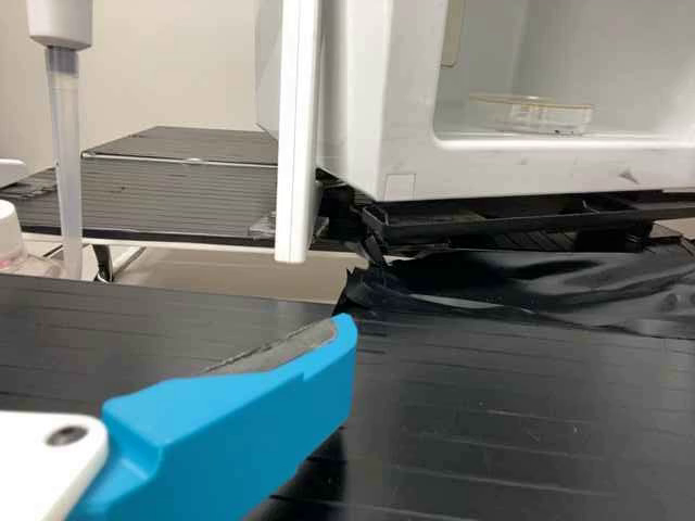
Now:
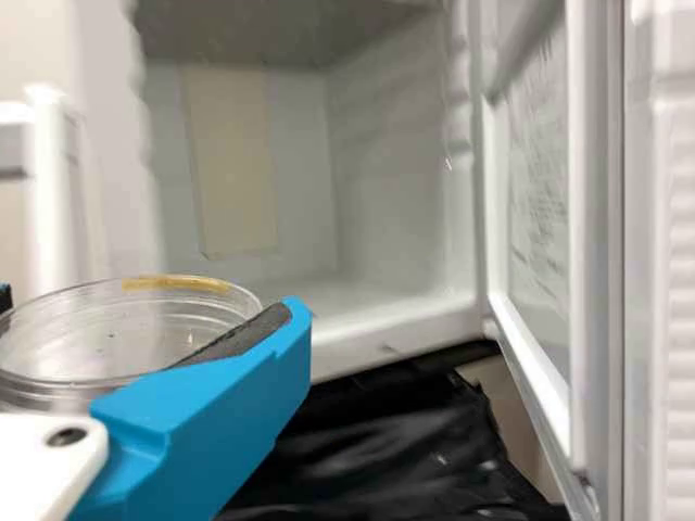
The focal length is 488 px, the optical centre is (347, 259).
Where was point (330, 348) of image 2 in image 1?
[581, 159]
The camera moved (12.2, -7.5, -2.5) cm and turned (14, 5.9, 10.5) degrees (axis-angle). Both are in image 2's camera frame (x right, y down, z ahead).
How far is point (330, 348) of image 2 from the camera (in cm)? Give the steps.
Match in image 1: (581, 159)
Lens distortion: small
With the camera's turn undone = (581, 159) rotated by (-14, -5.9, -10.5) degrees = (507, 247)
Parallax in x = 507 - 330 = 177 px
Pixels from centre = 507 - 347 = 160 px
Depth = (focal length · move right - pixels from centre · move ahead) / parallax = (488 · 12.2 - 160 · (-2.5)) / 177 = (5953.6 - (-400)) / 177 = 6353.6 / 177 = 35.9 cm
